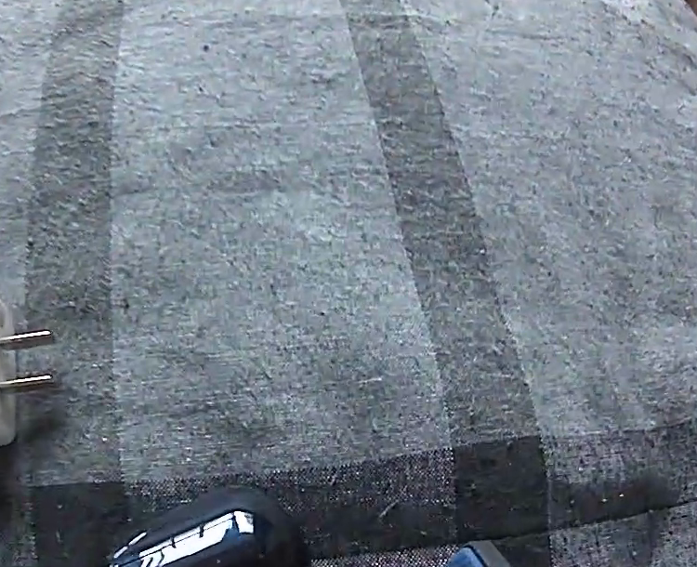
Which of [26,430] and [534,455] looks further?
[534,455]

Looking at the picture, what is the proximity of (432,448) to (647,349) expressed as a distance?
0.09 m

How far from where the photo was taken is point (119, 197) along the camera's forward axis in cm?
16.7

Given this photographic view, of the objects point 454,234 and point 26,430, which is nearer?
point 26,430

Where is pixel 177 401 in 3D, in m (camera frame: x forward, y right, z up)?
(0.145, -0.045, -0.031)

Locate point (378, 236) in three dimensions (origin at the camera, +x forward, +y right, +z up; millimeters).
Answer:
(178, 10, 15)

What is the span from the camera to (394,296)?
0.17 metres

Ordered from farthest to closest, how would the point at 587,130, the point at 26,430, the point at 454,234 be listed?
the point at 587,130 → the point at 454,234 → the point at 26,430

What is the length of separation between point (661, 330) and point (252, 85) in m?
0.17

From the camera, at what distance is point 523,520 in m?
0.15

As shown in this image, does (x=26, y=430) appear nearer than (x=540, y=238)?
Yes

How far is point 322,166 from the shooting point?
18.5 centimetres

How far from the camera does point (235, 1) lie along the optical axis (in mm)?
215

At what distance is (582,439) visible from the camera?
16.4cm

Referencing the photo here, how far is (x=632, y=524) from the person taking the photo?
158 mm

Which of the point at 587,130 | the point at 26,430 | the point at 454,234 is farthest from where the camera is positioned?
the point at 587,130

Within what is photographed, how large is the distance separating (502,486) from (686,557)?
0.08m

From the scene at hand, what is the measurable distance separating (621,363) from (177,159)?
160mm

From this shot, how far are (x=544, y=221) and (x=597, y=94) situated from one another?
0.09 meters

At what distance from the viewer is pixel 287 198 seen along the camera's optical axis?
17.7 centimetres

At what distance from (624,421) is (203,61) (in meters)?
0.19

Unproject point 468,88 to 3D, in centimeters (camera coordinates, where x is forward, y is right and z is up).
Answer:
(21.6, 5.0, 7.7)

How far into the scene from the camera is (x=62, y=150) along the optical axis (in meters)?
0.17
